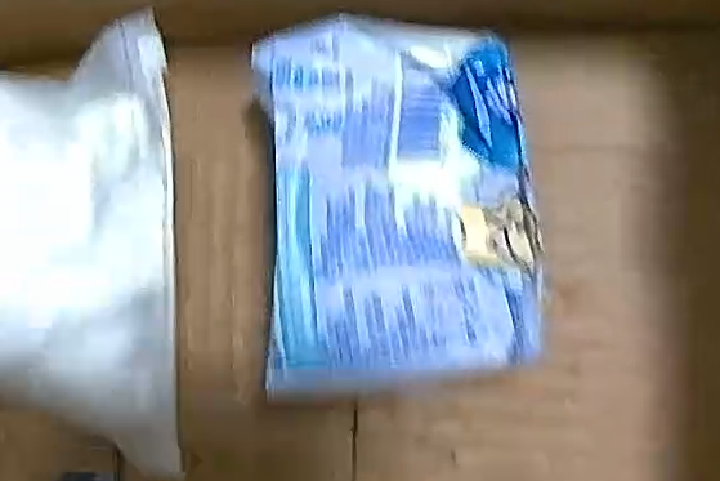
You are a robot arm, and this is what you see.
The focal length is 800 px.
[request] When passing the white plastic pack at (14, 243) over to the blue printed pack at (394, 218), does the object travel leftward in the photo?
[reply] no
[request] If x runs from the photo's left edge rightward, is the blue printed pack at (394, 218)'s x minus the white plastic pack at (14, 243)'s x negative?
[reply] no
